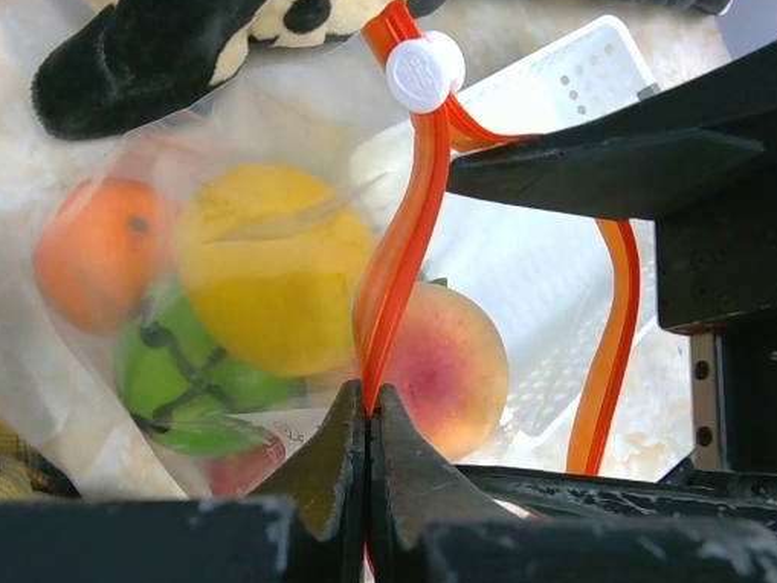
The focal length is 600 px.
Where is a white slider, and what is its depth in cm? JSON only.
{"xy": [426, 66], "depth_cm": 13.3}
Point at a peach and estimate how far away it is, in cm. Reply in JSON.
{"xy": [446, 367], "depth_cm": 21.8}
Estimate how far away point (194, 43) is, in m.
0.30
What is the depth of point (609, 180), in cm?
16.7
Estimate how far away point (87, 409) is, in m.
0.33
